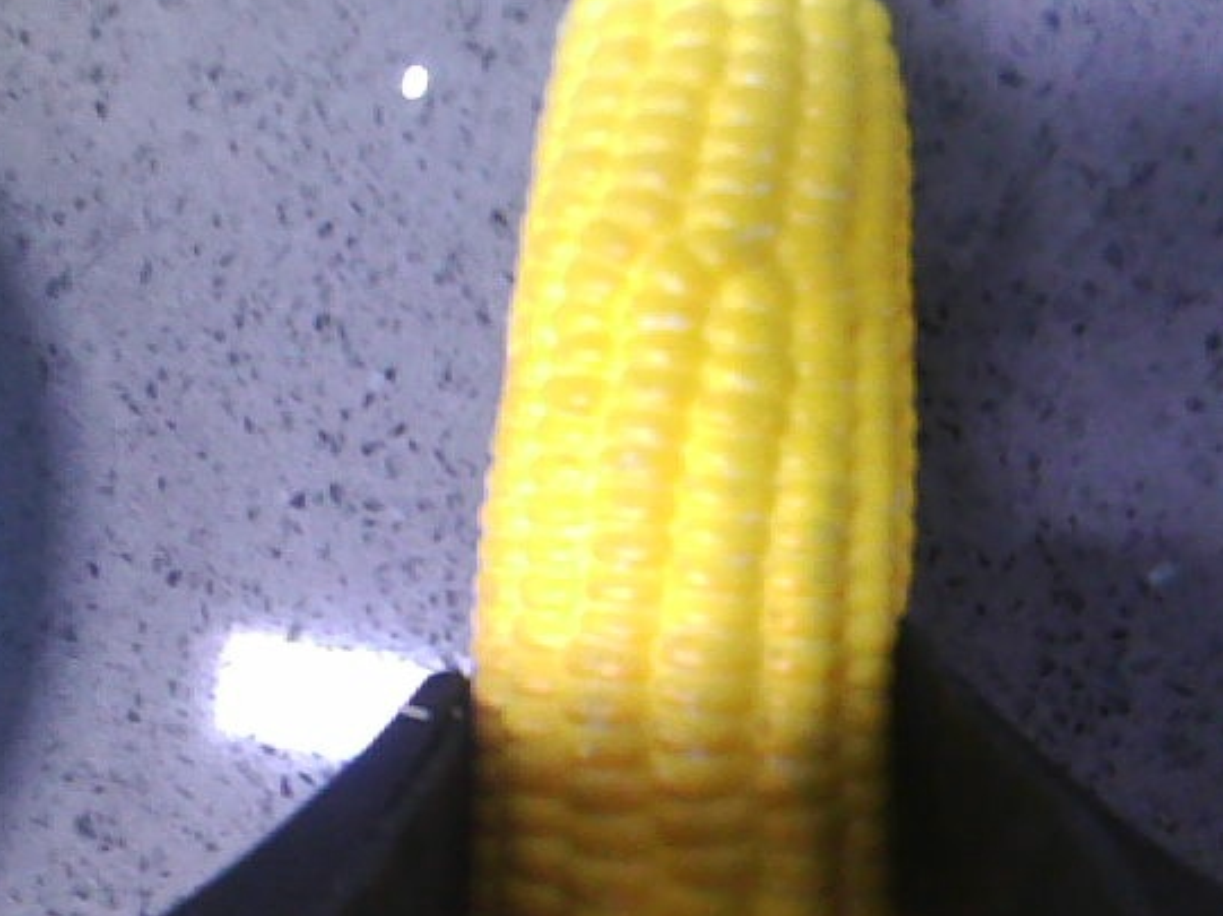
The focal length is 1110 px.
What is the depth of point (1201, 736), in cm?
14.6
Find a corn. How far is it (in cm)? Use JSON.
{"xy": [701, 505], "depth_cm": 10.2}
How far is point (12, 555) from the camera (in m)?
0.17
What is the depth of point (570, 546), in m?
0.10
